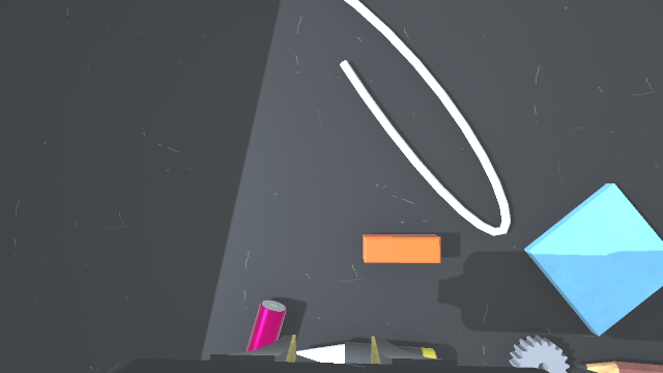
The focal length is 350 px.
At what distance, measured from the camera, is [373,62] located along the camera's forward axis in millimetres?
244

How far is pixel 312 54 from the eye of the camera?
0.805 feet

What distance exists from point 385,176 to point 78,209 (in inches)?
8.70

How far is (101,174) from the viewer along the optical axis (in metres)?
0.25

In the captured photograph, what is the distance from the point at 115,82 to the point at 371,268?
226mm

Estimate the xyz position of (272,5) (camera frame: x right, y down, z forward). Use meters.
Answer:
(-0.042, -0.129, 0.247)

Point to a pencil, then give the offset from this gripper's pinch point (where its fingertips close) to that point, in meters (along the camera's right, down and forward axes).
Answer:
(622, 367), offset (0.191, 0.045, 0.071)

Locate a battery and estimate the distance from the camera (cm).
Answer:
[266,324], 22.5 cm

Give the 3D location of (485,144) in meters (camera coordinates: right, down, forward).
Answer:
(0.107, -0.029, 0.241)

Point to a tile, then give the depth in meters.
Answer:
[601, 258], 0.232 meters

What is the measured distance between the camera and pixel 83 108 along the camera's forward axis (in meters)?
0.25

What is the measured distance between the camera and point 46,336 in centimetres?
24.7

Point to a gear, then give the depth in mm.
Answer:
(539,355), 228 mm

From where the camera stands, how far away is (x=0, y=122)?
250 millimetres

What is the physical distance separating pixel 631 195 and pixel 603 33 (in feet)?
0.37

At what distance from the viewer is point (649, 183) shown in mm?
238

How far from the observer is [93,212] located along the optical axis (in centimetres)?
24.7

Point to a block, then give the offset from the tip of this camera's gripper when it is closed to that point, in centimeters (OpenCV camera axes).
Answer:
(401, 249), offset (4.4, -3.4, 6.7)

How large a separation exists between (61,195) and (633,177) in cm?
40.2
